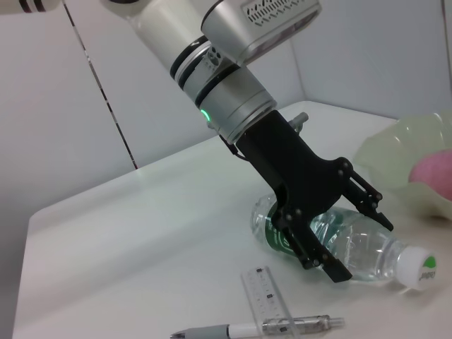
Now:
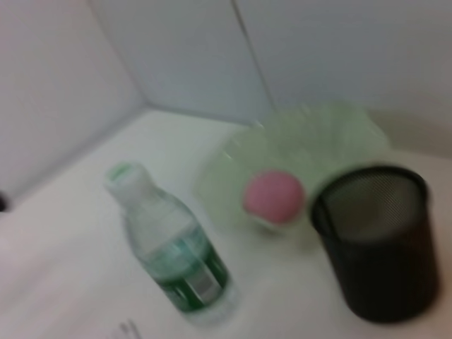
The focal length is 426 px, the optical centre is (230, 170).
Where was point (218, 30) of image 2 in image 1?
[415, 13]
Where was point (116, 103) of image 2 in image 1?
[276, 87]
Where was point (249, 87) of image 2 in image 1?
[431, 79]
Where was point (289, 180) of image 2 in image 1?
out of view
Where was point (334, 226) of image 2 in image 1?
out of view
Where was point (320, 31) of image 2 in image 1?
out of view
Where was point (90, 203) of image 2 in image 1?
[235, 165]
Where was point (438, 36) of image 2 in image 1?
out of view
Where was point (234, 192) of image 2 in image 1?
[394, 174]
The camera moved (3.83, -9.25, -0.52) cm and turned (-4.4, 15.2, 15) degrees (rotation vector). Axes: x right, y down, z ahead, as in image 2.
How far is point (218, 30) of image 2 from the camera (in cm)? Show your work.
In image 1: (415, 13)
Lens distortion: small
Corrected for the turn = (415, 13) rotated by (4.4, -15.2, -15) degrees = (249, -41)
Shift in y = -41 − 30 = -71 px
Pixels from centre = -41 − 170 = -211 px
Depth = (focal length × move down − pixels from centre × move ahead) ÷ shift = (426 × (-9.25) − (-211) × (-0.52)) ÷ (-71) = (-3940.5 − 109.72) ÷ (-71) = -4050.22 ÷ (-71) = 57.0 cm
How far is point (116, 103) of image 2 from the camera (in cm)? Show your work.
In image 1: (276, 87)
Lens distortion: small
Corrected for the turn = (276, 87) rotated by (4.4, -15.2, -15) degrees = (135, 57)
Shift in y = 57 − 103 = -46 px
Pixels from centre = 57 − 170 = -113 px
Depth = (focal length × move down − pixels from centre × move ahead) ÷ shift = (426 × (-9.25) − (-113) × (-0.52)) ÷ (-46) = (-3940.5 − 58.76) ÷ (-46) = -3999.26 ÷ (-46) = 86.9 cm
